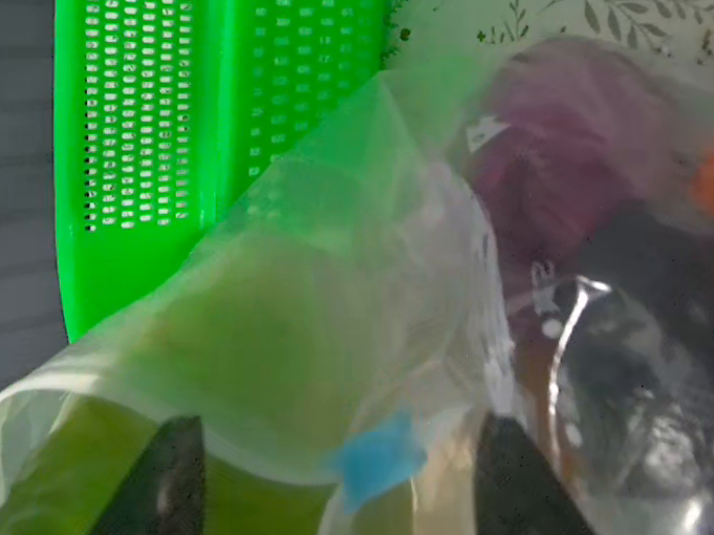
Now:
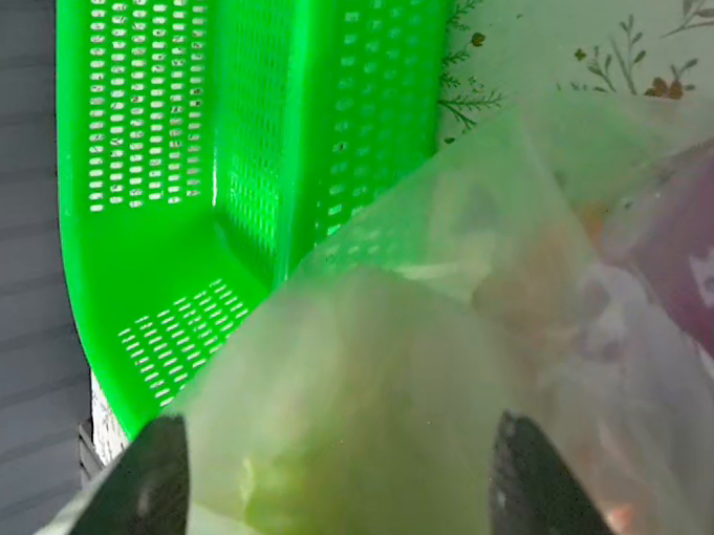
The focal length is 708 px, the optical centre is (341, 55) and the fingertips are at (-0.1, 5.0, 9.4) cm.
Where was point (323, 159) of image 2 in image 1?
[246, 143]
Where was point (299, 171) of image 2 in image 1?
[228, 153]
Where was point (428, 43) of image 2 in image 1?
[362, 34]
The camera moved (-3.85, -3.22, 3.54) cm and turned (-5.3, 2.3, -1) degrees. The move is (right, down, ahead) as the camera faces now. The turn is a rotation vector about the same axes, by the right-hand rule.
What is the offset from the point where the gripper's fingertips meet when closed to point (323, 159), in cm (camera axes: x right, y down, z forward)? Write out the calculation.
Same point in image 1: (246, 143)
Lens distortion: small
Corrected for the turn = (246, 143) rotated by (5.3, -2.3, 1) degrees = (217, 75)
Disparity in x = 217 - 323 = -106 px
Pixels from centre = 217 - 341 = -124 px
Depth = (focal length * move right - pixels from centre * move ahead) / disparity = (708 * (-3.85) - (-124) * 3.54) / (-106) = (-2725.8 - (-438.96)) / (-106) = -2286.84 / (-106) = 21.6 cm
Right of the camera: about -0.6 cm
Down from the camera: about 3.0 cm
From the fingertips = (right, down, depth) - fingertips = (-0.6, 3.0, 21.6) - (-0.1, 5.0, 9.4) = (-0.5, -2.0, 12.2) cm
Between the fingers? no
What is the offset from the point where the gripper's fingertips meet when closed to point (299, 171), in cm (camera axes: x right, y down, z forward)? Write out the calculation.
Same point in image 1: (228, 153)
Lens distortion: small
Corrected for the turn = (228, 153) rotated by (5.3, -2.3, 1) degrees = (199, 85)
Disparity in x = 199 - 299 = -100 px
Pixels from centre = 199 - 341 = -142 px
Depth = (focal length * move right - pixels from centre * move ahead) / disparity = (708 * (-3.85) - (-142) * 3.54) / (-100) = (-2725.8 - (-502.68)) / (-100) = -2223.12 / (-100) = 22.2 cm
Right of the camera: about -1.3 cm
Down from the camera: about 3.4 cm
From the fingertips = (right, down, depth) - fingertips = (-1.3, 3.4, 22.2) - (-0.1, 5.0, 9.4) = (-1.2, -1.6, 12.8) cm
Between the fingers? no
